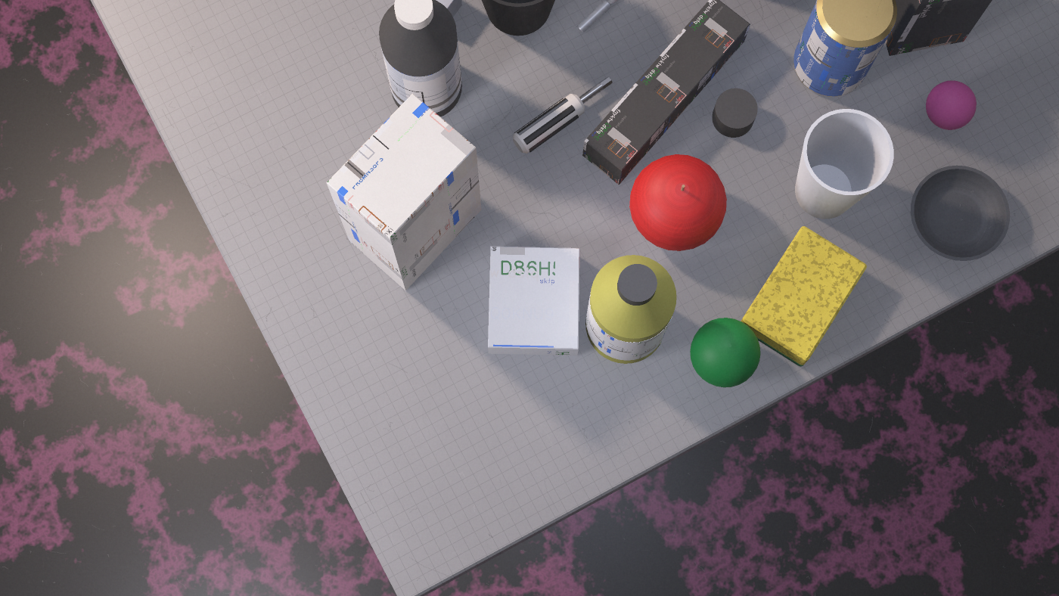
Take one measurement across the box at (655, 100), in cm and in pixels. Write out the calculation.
True size ≈ 18.1 cm
Endpoints: (597, 167), (734, 11)
Size in pixels = √((734 − 597)² + (167 − 11)²) = 208 px
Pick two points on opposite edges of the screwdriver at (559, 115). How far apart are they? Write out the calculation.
True size ≈ 10.4 cm
Endpoints: (516, 146), (610, 79)
Size in pixels = √((610 − 516)² + (146 − 79)²) = 115 px
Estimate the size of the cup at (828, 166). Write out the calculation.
True size ≈ 9.7 cm
Endpoints: (795, 193), (882, 125)
Size in pixels = √((882 − 795)² + (193 − 125)²) = 110 px
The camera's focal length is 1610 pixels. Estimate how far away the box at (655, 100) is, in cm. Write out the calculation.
Distance from the camera = focal length × true size ÷ size in pixels = 1610 × 18.1 ÷ 208 = 140.1 cm
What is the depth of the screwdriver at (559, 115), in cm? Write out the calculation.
Distance from the camera = focal length × true size ÷ size in pixels = 1610 × 10.4 ÷ 115 = 145.6 cm
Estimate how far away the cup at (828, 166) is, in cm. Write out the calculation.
Distance from the camera = focal length × true size ÷ size in pixels = 1610 × 9.7 ÷ 110 = 142.0 cm
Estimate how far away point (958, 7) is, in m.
1.352
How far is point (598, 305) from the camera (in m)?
1.269
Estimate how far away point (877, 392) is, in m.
2.185
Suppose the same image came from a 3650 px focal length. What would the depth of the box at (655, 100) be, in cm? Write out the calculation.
Distance from the camera = focal length × true size ÷ size in pixels = 3650 × 18.1 ÷ 208 = 317.6 cm
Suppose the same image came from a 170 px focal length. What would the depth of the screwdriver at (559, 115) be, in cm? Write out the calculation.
Distance from the camera = focal length × true size ÷ size in pixels = 170 × 10.4 ÷ 115 = 15.4 cm
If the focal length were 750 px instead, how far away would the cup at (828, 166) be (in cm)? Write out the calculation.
Distance from the camera = focal length × true size ÷ size in pixels = 750 × 9.7 ÷ 110 = 66.1 cm
